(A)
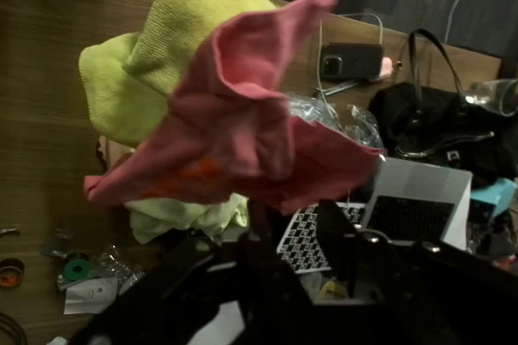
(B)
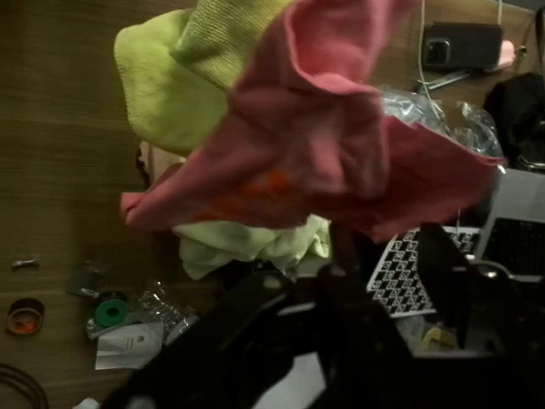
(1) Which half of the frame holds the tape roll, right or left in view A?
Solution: left
